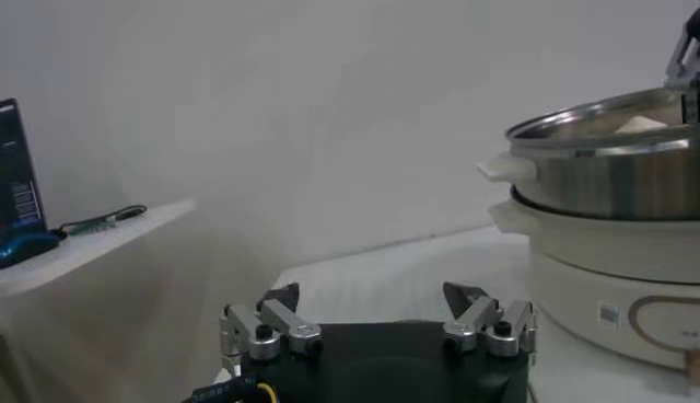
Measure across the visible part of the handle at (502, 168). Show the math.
Real size ≈ 6.5 cm
Opposite edges: (477, 168), (536, 168)
Size in the image = 536 − 477 = 59 px
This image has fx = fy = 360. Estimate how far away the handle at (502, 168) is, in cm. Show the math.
Distance = focal length × real size / size in the image = 360 × 6.5 / 59 = 39.7 cm
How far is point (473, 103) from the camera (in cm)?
69.1
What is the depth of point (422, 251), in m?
0.71
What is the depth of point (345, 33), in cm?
67.9
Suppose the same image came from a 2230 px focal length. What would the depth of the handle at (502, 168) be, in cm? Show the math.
Distance = focal length × real size / size in the image = 2230 × 6.5 / 59 = 245.7 cm
